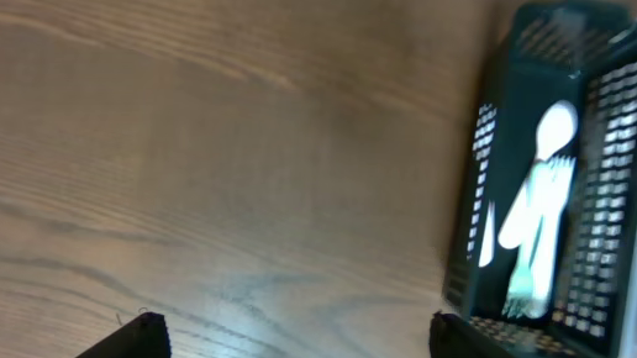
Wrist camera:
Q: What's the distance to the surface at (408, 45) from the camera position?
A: 43.2 centimeters
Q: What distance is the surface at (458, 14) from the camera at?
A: 43.7 centimeters
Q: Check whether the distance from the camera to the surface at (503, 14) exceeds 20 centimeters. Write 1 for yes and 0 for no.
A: 1
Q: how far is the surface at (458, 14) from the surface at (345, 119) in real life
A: 16.5 centimeters
